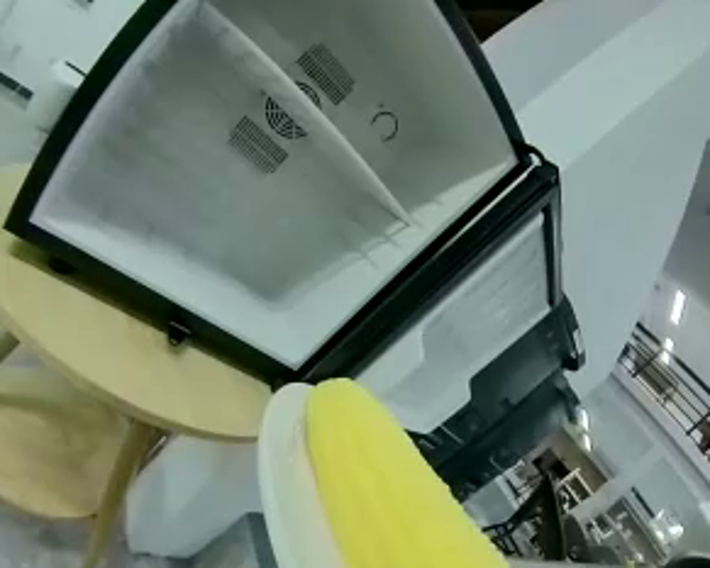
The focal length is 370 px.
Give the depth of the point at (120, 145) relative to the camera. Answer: 47.1 centimeters
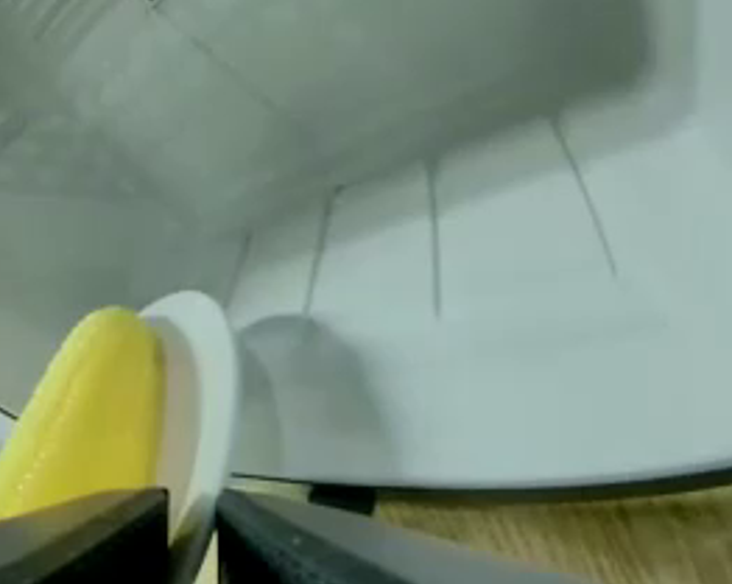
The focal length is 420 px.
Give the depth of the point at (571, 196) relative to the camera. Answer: 17.4 centimeters
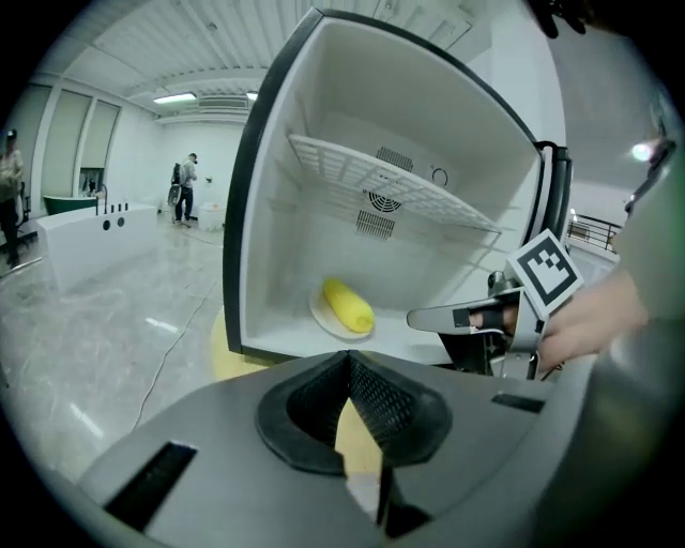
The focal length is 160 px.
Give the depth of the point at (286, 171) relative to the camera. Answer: 17.5 centimeters
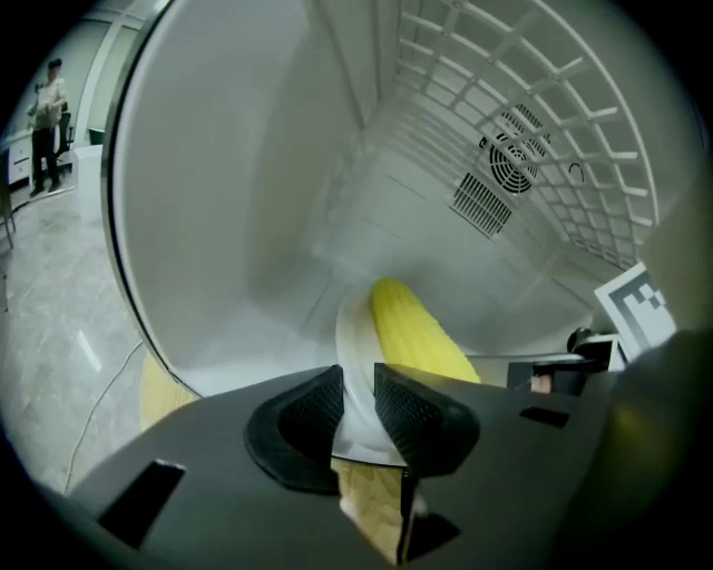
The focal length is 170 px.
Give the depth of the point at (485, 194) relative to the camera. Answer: 16.8 centimeters
